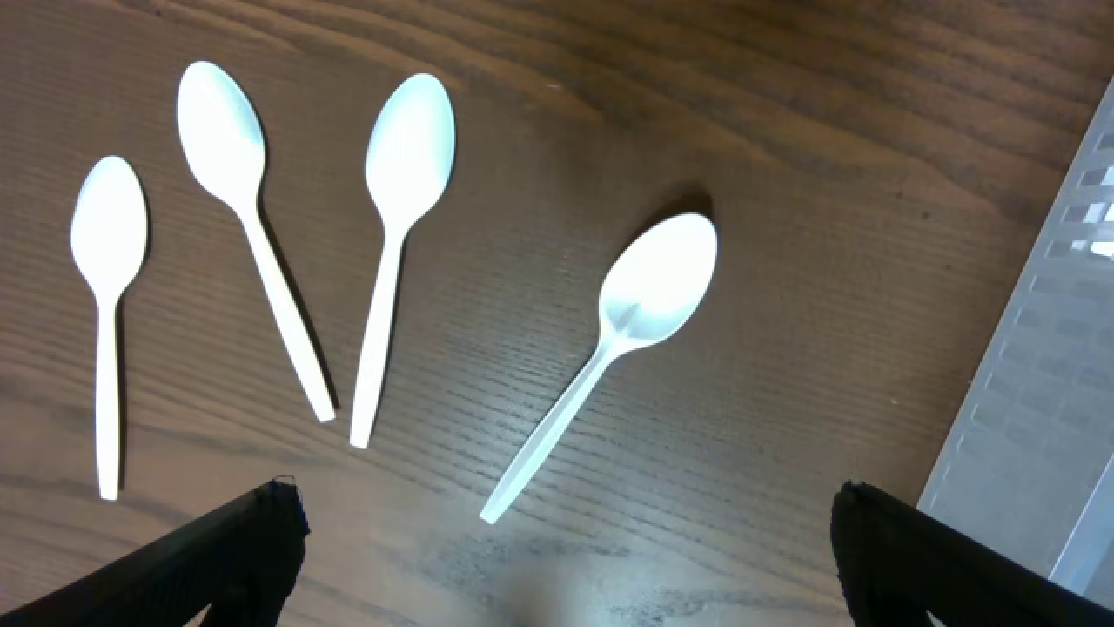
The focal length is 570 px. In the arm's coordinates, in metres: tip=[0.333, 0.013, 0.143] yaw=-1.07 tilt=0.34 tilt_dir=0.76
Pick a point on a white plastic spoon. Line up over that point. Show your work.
White plastic spoon: at (658, 277)
Spot straight below the gripper: (591, 346)
Gap right in the picture ≈ 0.027 m
Gap up in the picture ≈ 0.031 m
Picture right, in the arm's axes = (cos(yaw), sin(yaw)) = (cos(-1.07), sin(-1.07)) = (0.480, -0.877)
Picture up, in the arm's axes = (-sin(yaw), cos(yaw)) = (0.877, 0.480)
Move = gap right × picture right + gap up × picture up = 0.027 × (0.480, -0.877) + 0.031 × (0.877, 0.480) = (0.040, -0.009) m
Target = tip + move = (0.333, 0.013) + (0.040, -0.009) = (0.373, 0.004) m
Distance to move = √(0.040² + (-0.009)²) = 0.041 m
Already lined up (within 0.02 m)? 0.041 ≥ 0.02, so no
